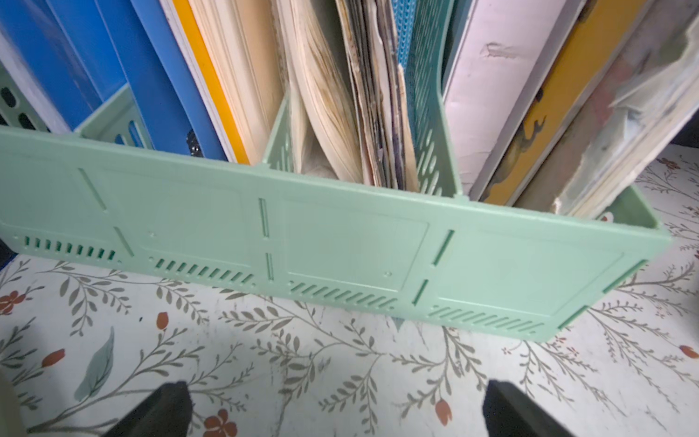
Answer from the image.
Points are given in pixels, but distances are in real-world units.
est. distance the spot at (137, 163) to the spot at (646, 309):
29.8 centimetres
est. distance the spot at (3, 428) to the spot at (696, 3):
27.7 centimetres
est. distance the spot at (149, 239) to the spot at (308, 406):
10.9 centimetres
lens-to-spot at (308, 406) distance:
15.1 centimetres
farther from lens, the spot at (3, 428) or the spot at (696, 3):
the spot at (3, 428)
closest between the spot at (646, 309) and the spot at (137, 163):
the spot at (137, 163)
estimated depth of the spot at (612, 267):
13.6 centimetres
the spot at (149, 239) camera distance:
14.9 centimetres
